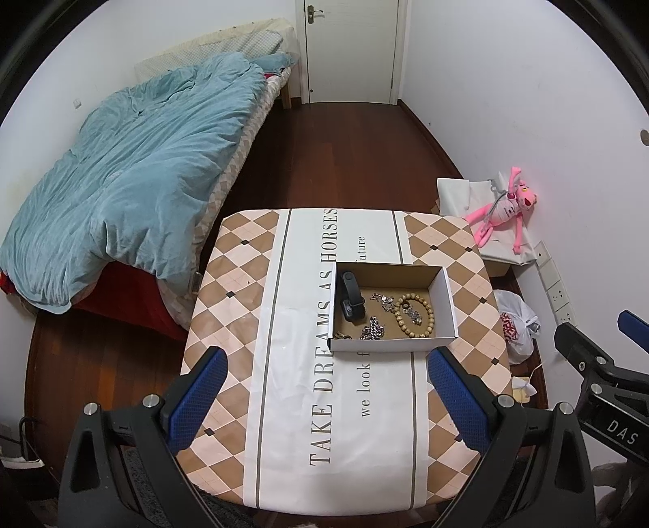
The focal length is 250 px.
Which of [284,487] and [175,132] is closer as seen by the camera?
[284,487]

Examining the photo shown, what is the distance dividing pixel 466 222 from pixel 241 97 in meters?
0.90

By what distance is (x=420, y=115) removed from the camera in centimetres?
161.5

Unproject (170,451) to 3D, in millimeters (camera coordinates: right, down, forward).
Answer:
(-40, 45, 42)

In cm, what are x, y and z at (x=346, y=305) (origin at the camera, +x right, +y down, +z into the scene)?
(3.4, 4.8, 40.5)

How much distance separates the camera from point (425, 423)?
30.6 centimetres

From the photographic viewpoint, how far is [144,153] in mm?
583

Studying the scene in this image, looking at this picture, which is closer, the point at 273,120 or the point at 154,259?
the point at 154,259

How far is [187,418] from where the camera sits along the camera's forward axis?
0.06m

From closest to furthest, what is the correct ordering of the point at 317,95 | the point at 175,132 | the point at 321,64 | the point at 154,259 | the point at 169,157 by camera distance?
the point at 154,259
the point at 169,157
the point at 175,132
the point at 321,64
the point at 317,95

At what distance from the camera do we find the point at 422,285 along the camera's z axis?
416 millimetres

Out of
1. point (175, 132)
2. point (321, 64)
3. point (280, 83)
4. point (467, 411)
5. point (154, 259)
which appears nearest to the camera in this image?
point (467, 411)

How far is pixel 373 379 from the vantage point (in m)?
0.35

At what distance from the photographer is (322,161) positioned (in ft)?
4.60

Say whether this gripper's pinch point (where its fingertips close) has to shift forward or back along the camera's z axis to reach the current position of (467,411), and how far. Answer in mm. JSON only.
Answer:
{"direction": "back", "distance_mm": 62}

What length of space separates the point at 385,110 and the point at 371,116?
251mm

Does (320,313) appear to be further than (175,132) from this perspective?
No

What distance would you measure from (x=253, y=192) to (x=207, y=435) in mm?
1202

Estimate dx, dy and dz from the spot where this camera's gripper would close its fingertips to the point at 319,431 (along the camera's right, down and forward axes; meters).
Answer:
(-0.008, 0.188, 0.178)

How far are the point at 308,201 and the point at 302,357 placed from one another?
0.97 meters

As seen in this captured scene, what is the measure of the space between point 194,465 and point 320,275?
402 millimetres

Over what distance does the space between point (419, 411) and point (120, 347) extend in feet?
3.75

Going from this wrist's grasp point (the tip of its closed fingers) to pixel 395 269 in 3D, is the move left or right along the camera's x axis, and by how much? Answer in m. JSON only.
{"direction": "right", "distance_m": 0.110}

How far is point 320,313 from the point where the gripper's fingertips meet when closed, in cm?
28.0

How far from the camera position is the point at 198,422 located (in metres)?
0.07

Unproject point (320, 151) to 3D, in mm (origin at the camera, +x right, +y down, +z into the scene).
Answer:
(-33, -803, 1468)

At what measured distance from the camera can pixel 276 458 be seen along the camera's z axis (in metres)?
0.28
